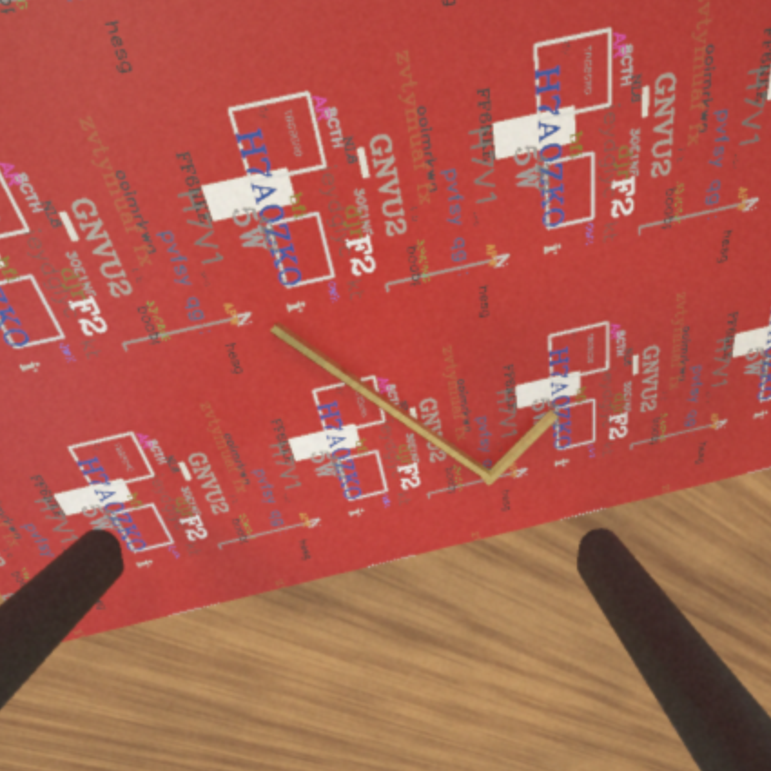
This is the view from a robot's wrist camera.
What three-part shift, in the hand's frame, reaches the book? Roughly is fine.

Left 0cm, up 8cm and forward 1cm.

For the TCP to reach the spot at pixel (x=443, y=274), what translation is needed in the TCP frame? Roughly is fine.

Right 2cm, up 6cm and forward 2cm.

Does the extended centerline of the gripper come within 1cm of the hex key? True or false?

False.

